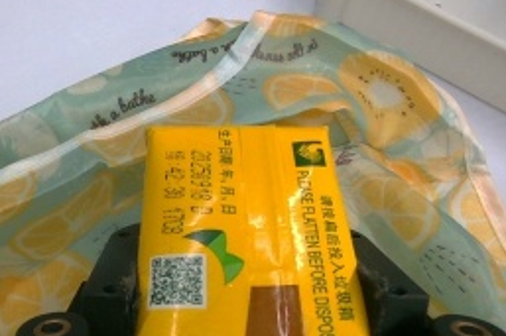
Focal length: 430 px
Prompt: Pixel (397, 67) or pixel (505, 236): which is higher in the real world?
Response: pixel (397, 67)

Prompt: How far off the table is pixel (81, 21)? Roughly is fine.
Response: 0 centimeters

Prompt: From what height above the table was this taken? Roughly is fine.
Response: 18 centimeters

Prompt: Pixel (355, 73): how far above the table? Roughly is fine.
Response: 5 centimeters

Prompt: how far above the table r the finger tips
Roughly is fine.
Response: 8 centimeters

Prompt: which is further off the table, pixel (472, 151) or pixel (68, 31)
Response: pixel (472, 151)

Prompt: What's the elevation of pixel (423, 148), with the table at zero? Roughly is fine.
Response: 3 centimeters

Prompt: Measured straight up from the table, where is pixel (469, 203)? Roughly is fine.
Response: 3 centimeters

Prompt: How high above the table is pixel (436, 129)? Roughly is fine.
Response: 4 centimeters

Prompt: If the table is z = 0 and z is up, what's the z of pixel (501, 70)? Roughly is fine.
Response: 2 centimeters

